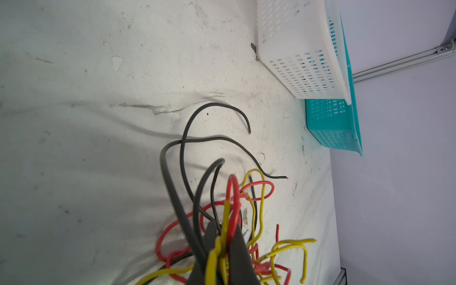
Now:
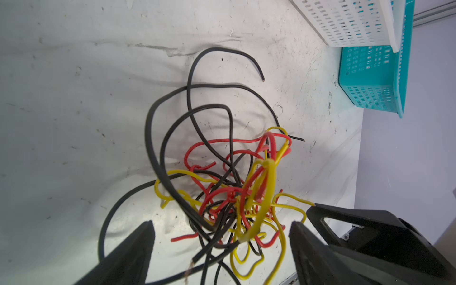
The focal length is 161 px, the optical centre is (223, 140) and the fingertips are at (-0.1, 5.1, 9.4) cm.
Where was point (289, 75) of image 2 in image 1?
[267, 124]
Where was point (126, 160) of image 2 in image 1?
[95, 240]
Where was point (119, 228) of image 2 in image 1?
out of view
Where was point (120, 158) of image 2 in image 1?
[86, 239]
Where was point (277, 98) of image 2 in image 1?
[259, 145]
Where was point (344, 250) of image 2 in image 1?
out of view
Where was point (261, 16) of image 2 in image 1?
[240, 75]
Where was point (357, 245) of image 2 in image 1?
out of view
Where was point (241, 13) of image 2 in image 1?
[223, 73]
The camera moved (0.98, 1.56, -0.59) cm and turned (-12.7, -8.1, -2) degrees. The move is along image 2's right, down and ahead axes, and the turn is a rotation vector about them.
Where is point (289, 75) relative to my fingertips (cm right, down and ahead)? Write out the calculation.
In image 1: (267, 124)
Lens distortion: small, but non-square pixels can throw off triangulation
Estimated depth ≈ 25.7 cm
Right of the camera ≈ 10.6 cm
Down from the camera ≈ -9.7 cm
Offset = (right, down, depth) - fingertips = (10.6, -9.7, 25.7) - (-0.1, 5.1, 9.4) = (10.7, -14.8, 16.3) cm
If I closed now, would that point be between the fingertips? no
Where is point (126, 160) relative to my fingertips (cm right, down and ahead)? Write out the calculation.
In image 1: (95, 240)
Lens distortion: small, but non-square pixels can throw off triangulation
Estimated depth ≈ 12.0 cm
Right of the camera = (x - centre x) * depth / focal length = (126 - 223) * 12.0 / 161 = -7.2 cm
Down from the camera = (y - centre y) * depth / focal length = (160 - 140) * 12.0 / 161 = 1.5 cm
Offset = (right, down, depth) - fingertips = (-7.2, 1.5, 12.0) - (-0.1, 5.1, 9.4) = (-7.1, -3.6, 2.6) cm
If I closed now, would that point be between the fingertips? no
